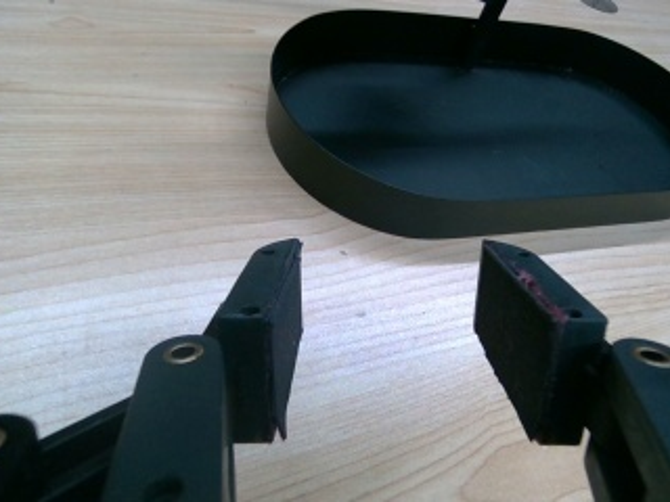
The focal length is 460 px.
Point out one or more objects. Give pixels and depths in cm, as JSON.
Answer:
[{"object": "tray", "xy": [490, 134], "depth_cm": 27.6}]

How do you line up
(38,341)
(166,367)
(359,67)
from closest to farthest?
(166,367)
(38,341)
(359,67)

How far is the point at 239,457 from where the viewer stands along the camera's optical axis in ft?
0.48

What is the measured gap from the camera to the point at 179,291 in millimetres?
177

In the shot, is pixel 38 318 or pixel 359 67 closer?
pixel 38 318

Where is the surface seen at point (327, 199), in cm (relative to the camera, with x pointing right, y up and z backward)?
(-0.3, 2.4, -21.3)

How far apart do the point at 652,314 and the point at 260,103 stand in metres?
0.23

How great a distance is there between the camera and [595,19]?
42.7 cm

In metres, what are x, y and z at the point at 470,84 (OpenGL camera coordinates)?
(0.091, 0.112, -0.304)

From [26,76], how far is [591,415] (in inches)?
10.73

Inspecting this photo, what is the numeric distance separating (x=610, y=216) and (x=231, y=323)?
24.0 centimetres

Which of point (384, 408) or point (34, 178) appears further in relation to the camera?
point (34, 178)

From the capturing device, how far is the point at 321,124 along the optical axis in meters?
0.25

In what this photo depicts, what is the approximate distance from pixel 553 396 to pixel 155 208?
0.17 metres

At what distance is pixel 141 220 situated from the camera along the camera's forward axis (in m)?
0.19

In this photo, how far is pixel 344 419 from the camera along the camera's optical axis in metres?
0.16

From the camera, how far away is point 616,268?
0.770 feet

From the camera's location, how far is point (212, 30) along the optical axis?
28.2 cm
